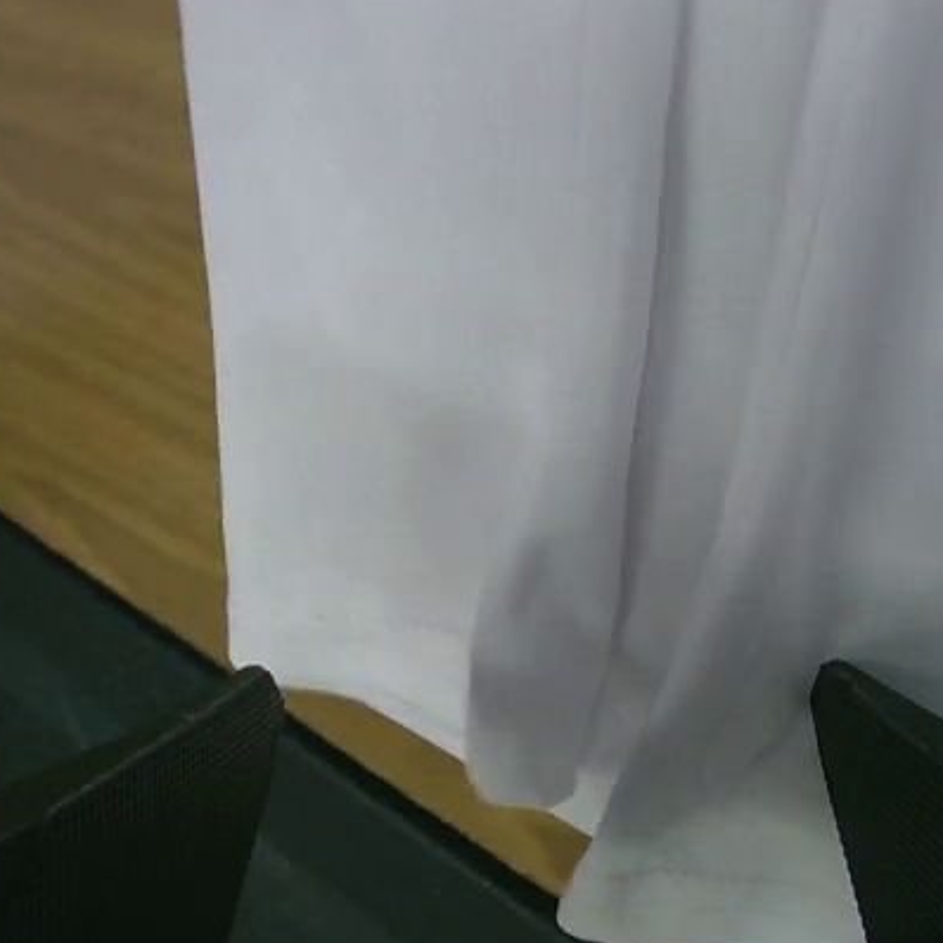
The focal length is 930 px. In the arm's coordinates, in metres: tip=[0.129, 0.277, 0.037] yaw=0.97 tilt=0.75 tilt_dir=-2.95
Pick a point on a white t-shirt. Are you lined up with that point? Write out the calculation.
White t-shirt: at (693, 344)
Where the gripper would land if lowered straight down: (613, 634)
Offset right in the image ≈ 0.012 m
Offset up in the image ≈ 0.052 m
Image right, in the arm's axes = (cos(yaw), sin(yaw)) = (cos(0.97), sin(0.97)) = (0.565, 0.825)
Image up, in the arm's axes = (-sin(yaw), cos(yaw)) = (-0.825, 0.565)
Move = offset right × image right + offset up × image up = 0.012 × (0.565, 0.825) + 0.052 × (-0.825, 0.565) = (-0.036, 0.039) m
Goal = tip + move = (0.129, 0.277) + (-0.036, 0.039) = (0.093, 0.316) m
Length of the move = √((-0.036)² + 0.039²) = 0.053 m
Lined up (within 0.02 m)? 0.053 ≥ 0.02, so no
